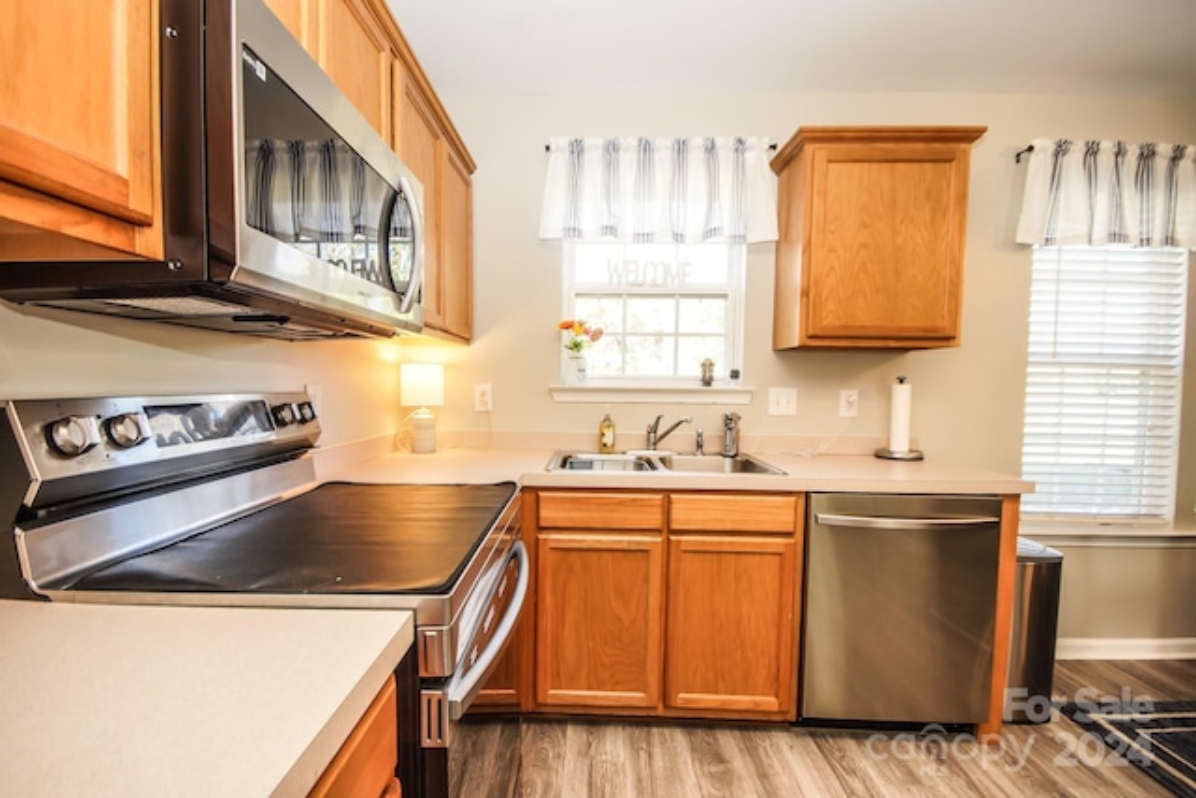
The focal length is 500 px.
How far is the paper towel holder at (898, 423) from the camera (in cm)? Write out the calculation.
Opposite edges: (899, 376), (898, 460)
Real size ≈ 35.0 cm
Apparent size = √((899 − 898)² + (460 − 376)²) = 84 px
Depth = focal length × real size / apparent size = 500 × 35.0 / 84 = 208.3 cm
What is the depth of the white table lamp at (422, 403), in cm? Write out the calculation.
Opposite edges: (420, 362), (420, 453)
Real size ≈ 39.0 cm
Apparent size = 453 − 362 = 91 px
Depth = focal length × real size / apparent size = 500 × 39.0 / 91 = 214.3 cm
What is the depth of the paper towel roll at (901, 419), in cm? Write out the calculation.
Opposite edges: (902, 376), (899, 453)
Real size ≈ 32.0 cm
Apparent size = √((902 − 899)² + (453 − 376)²) = 77 px
Depth = focal length × real size / apparent size = 500 × 32.0 / 77 = 207.8 cm
